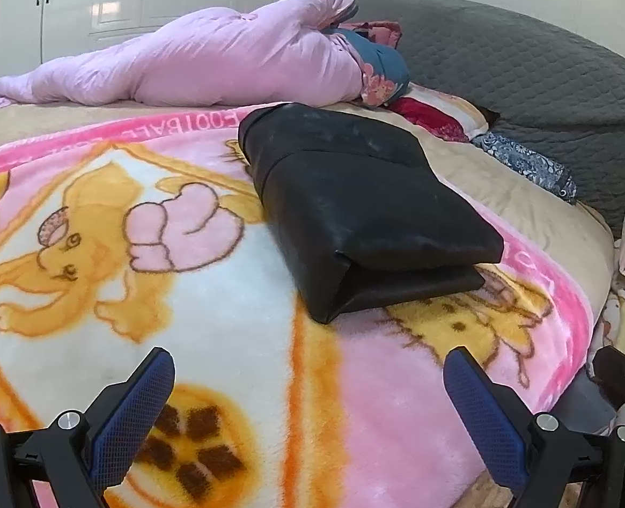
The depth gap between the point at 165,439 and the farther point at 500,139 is 0.872m.
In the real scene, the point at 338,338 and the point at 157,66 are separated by 0.839m, point to point.
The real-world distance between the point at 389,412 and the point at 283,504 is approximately 0.097m.
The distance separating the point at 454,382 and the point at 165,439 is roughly 0.170m.
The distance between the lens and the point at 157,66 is 0.704m.
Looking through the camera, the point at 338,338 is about 0.259m away.
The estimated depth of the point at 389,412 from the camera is 0.206m.
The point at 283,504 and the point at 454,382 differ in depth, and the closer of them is the point at 454,382.
